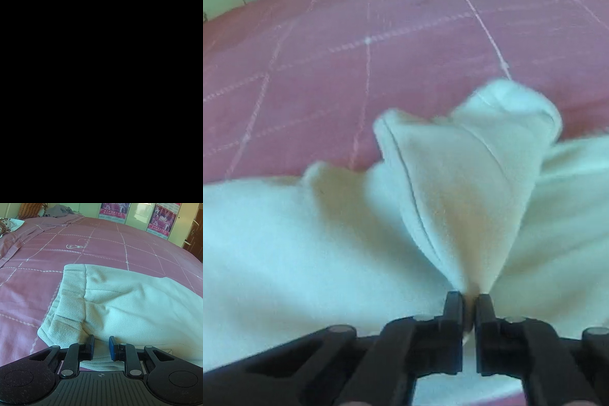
range the pants near column 247, row 233 to the spot at pixel column 226, row 200 ... 60 mm
the pants near column 247, row 233 camera distance ... 294 mm
more distant: the spot at pixel column 417, row 4 or the spot at pixel column 580, row 167 ... The spot at pixel column 417, row 4
farther target (the spot at pixel column 528, row 263, the spot at pixel column 226, row 200) ... The spot at pixel column 226, row 200
range to the spot at pixel column 331, row 46 ... 542 mm
